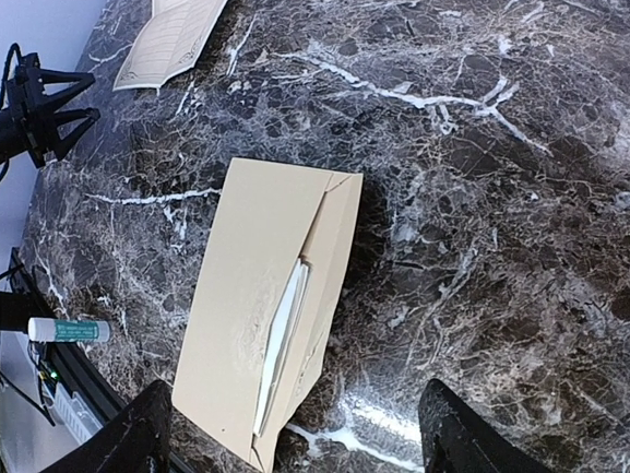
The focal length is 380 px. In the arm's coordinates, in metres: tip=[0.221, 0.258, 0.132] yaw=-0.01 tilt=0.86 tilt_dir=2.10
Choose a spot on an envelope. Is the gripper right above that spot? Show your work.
Envelope: at (269, 284)
Going straight down, the gripper lands at: (410, 350)
Error right in the image ≈ -0.095 m
Error up in the image ≈ 0.044 m
Image right, in the arm's axes = (cos(yaw), sin(yaw)) = (cos(-0.01), sin(-0.01)) = (1.000, -0.010)
Image up, in the arm's axes = (-sin(yaw), cos(yaw)) = (0.010, 1.000)
Move = error right × image right + error up × image up = -0.095 × (1.000, -0.010) + 0.044 × (0.010, 1.000) = (-0.095, 0.045) m
Target = tip + move = (0.221, 0.258) + (-0.095, 0.045) = (0.126, 0.303) m
Length of the move = √((-0.095)² + 0.045²) = 0.105 m
Lined up (within 0.02 m)? 0.105 ≥ 0.02, so no
